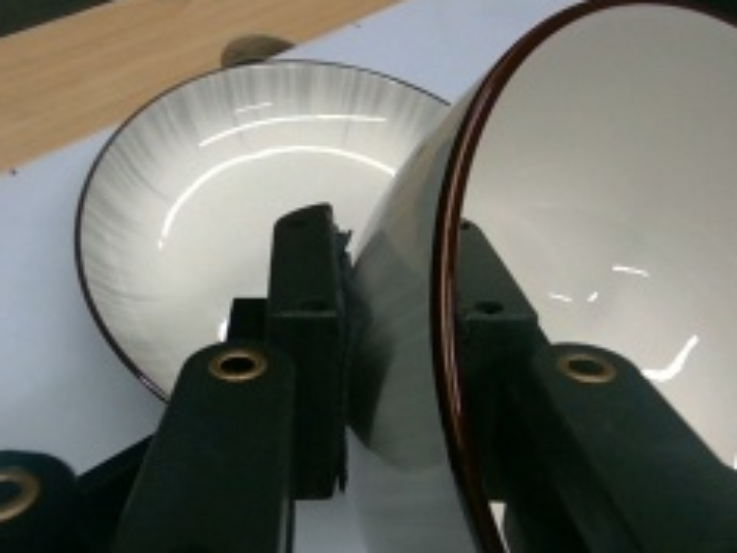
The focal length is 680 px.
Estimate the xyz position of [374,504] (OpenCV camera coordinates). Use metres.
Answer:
(0.001, 0.031, 0.091)

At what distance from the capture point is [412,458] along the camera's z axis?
8.1 cm

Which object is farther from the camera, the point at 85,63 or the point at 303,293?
the point at 85,63

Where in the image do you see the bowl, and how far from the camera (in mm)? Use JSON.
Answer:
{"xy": [673, 265], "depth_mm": 138}

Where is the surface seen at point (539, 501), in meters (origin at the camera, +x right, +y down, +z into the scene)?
(0.017, 0.022, 0.067)

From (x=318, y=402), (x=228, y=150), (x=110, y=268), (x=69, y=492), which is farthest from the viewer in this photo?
(x=228, y=150)

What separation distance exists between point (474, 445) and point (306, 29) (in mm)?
360

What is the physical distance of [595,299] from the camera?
143mm

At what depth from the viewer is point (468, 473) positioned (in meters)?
0.073

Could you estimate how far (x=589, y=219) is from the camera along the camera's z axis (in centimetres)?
13.2

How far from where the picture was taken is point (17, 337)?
9.04 inches

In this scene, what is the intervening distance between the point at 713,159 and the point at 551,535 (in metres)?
0.084

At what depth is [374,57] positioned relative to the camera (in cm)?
36.1

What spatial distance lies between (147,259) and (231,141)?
0.220ft

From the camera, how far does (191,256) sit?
0.257 metres

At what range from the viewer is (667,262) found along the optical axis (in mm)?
138

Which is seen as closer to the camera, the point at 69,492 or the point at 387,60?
the point at 69,492

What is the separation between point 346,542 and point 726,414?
0.419 ft
